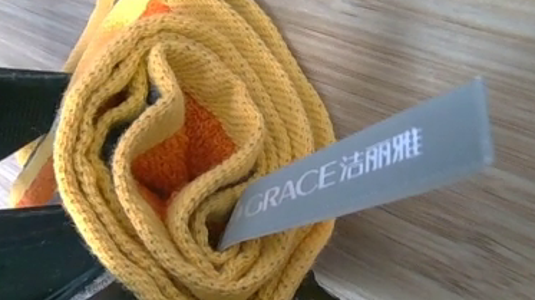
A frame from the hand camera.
Euclidean distance to the grey label near (436, 144) from fingertips = 0.088 metres.
distance, fingertips to the yellow-orange towel near (188, 102) = 0.048 metres.
